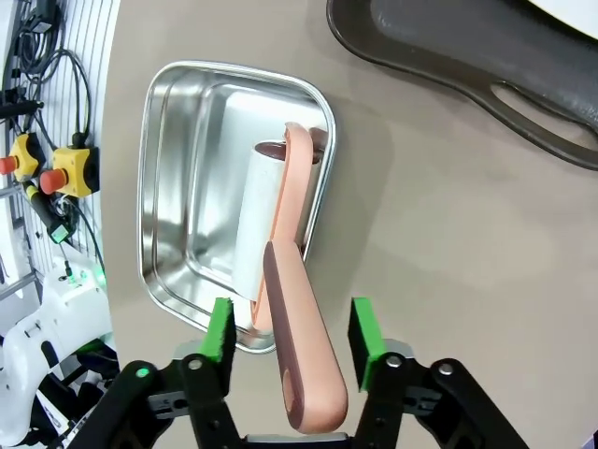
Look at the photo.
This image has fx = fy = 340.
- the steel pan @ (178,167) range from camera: 0.247 m
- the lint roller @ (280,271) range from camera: 0.158 m
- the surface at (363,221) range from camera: 0.231 m
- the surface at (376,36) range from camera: 0.178 m
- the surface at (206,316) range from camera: 0.248 m
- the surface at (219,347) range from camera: 0.118 m
